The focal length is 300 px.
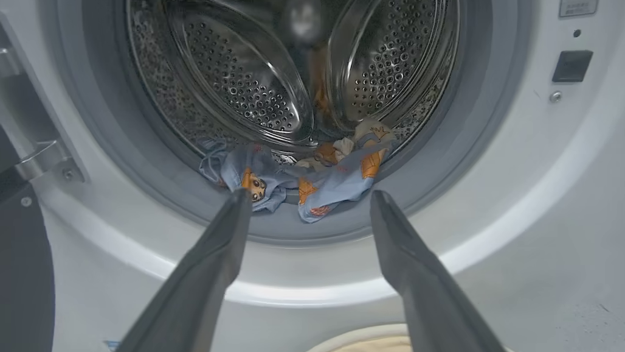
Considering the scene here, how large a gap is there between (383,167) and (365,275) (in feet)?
0.40

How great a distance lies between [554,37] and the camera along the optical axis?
186 mm

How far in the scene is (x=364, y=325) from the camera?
363 mm

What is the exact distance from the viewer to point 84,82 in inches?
8.56

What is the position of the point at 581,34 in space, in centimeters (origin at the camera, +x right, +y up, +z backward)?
(18.0, 9.4, -18.3)

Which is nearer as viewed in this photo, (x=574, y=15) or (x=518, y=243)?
(x=574, y=15)

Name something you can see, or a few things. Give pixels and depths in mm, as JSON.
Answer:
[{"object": "clothes", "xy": [322, 179], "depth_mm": 351}]

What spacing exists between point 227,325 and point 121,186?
0.22 m

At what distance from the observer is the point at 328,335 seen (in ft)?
1.26

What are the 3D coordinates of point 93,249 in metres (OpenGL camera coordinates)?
(-0.220, -0.074, -0.303)

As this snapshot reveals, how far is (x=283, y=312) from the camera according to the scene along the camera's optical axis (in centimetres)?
35.6

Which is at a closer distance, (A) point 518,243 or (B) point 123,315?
(A) point 518,243

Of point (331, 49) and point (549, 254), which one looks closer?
point (549, 254)

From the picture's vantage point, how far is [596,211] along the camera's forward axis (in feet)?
0.82

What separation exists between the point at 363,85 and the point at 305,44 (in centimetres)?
13.8

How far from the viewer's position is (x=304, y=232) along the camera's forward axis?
310mm

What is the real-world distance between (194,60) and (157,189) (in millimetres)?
364

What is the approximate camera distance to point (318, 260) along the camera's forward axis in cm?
33.2
